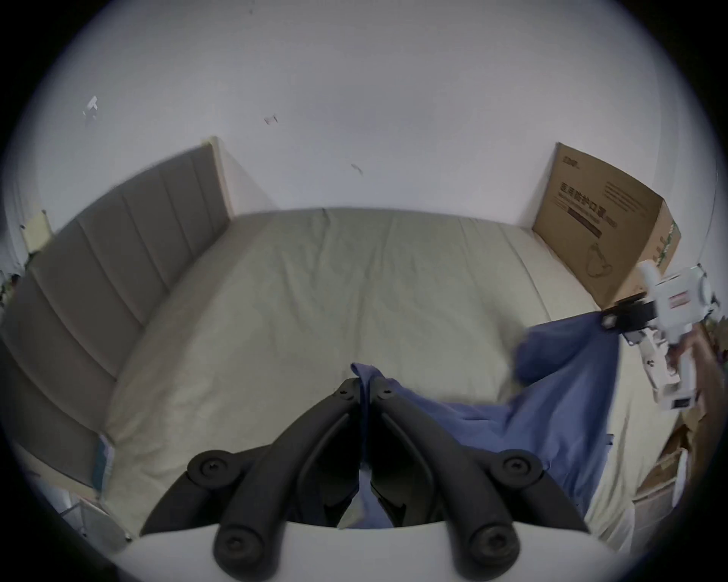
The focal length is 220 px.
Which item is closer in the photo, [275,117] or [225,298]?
[225,298]

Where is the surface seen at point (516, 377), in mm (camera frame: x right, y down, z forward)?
(295, 167, 330)

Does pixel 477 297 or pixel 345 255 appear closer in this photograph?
pixel 477 297

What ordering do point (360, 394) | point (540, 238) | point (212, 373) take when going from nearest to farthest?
1. point (360, 394)
2. point (212, 373)
3. point (540, 238)

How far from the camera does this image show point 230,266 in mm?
558

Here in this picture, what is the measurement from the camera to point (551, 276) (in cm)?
58.1

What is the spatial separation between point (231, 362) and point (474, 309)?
0.53m

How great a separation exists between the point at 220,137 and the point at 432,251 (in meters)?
0.96

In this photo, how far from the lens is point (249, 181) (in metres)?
0.77

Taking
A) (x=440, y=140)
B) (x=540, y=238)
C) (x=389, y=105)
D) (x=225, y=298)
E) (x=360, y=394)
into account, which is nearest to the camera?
(x=360, y=394)

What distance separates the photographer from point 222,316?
42.3cm

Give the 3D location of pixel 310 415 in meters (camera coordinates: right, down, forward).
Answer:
(-0.021, 0.048, 0.074)

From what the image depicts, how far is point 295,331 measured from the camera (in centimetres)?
40.6

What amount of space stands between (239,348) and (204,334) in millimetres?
111

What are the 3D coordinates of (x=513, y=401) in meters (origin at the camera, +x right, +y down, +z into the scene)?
(0.261, 0.192, 0.287)

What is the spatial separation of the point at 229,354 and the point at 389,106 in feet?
2.96

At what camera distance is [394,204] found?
87.0 centimetres

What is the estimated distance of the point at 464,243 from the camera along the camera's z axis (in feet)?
2.25

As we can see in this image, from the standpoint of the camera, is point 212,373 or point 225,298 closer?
point 212,373

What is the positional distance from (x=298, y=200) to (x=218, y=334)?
67.2 centimetres

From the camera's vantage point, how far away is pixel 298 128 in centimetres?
64.0

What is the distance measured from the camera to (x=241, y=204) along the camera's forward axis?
83.7 cm

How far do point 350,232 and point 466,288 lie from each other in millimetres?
407
